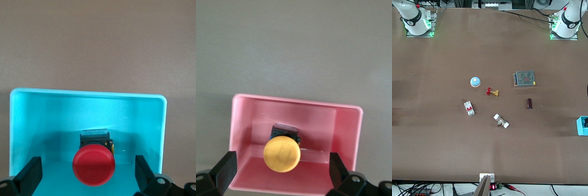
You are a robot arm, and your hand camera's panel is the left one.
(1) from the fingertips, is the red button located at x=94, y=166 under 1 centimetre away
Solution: no
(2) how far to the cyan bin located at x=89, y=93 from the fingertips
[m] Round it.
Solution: 0.07
